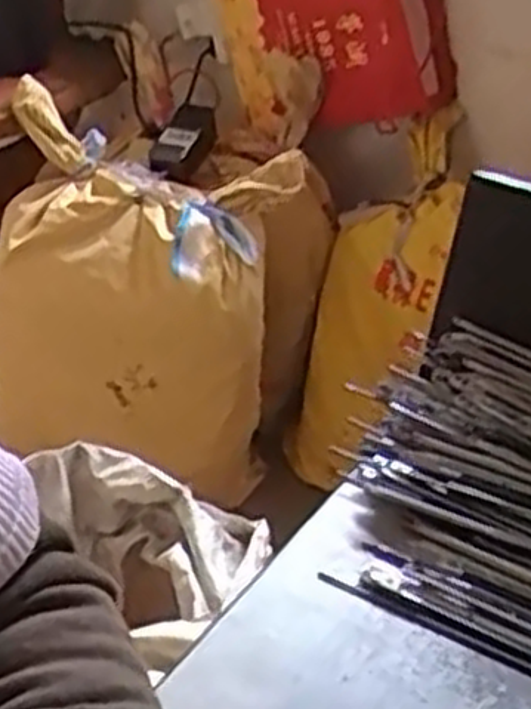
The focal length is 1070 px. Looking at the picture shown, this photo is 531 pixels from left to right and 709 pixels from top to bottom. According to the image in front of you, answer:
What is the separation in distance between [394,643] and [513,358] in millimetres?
156

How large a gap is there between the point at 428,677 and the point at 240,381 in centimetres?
93.7

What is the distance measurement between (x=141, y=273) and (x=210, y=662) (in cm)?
95.0

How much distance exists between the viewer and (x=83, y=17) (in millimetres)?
1533

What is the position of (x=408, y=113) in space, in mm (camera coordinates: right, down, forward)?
(175, -295, 1347)

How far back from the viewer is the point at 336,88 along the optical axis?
1.40 m

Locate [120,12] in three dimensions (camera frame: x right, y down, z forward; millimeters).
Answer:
(-207, -485, 1540)

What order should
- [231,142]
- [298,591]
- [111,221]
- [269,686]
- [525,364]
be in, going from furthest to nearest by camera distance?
[231,142]
[111,221]
[525,364]
[298,591]
[269,686]

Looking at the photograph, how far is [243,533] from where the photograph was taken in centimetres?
90.1

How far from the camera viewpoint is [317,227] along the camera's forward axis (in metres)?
1.47

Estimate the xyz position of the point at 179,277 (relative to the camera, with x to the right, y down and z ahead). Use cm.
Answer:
(-10.2, -9.0, 126.5)

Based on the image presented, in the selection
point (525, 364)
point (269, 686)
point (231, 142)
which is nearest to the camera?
point (269, 686)

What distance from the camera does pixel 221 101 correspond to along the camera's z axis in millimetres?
1460

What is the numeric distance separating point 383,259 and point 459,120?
7.72 inches

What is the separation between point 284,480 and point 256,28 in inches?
25.34

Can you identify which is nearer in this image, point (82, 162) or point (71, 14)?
point (82, 162)

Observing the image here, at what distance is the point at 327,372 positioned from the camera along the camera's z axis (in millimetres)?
1478

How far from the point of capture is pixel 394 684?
0.38 meters

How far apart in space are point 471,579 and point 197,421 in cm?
92.4

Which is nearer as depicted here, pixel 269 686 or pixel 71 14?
pixel 269 686

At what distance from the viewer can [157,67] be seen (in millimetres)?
1463

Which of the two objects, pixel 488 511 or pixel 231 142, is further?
pixel 231 142

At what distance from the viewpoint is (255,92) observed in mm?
1421
